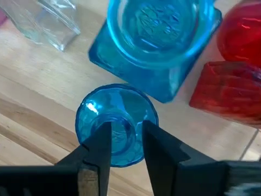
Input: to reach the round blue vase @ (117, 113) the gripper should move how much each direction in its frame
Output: 6 mm left / 8 mm up / 4 mm forward
